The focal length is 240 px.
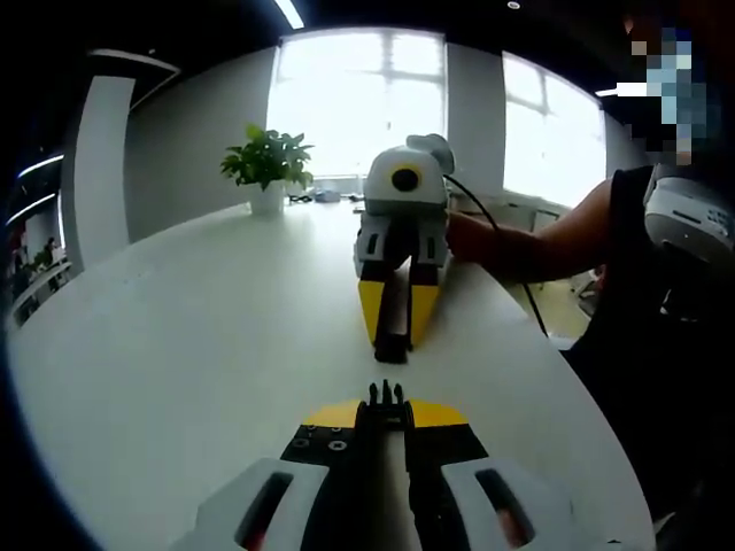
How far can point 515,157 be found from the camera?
6.535 feet

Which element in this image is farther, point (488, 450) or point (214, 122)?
point (214, 122)

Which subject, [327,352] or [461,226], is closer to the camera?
[327,352]

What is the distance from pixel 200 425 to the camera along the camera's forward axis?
0.332 feet

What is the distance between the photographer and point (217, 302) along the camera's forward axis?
0.235 metres

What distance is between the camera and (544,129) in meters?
1.805

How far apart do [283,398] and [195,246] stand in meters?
0.526

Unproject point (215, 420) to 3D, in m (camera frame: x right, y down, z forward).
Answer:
(-0.100, 0.081, 0.108)

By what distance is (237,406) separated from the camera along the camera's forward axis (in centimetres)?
12.2

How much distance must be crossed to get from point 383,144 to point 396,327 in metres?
2.293

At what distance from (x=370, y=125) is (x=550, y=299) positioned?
246.0 cm

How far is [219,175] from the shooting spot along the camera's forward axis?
193.4cm

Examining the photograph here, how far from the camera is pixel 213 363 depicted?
0.152 m

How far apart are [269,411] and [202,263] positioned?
356mm

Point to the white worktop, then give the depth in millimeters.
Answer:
[172, 344], 161 millimeters

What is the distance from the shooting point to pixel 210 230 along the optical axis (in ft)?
2.052

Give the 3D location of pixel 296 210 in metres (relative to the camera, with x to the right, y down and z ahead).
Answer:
(-0.310, -0.297, 0.862)

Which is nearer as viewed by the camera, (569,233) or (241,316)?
(241,316)
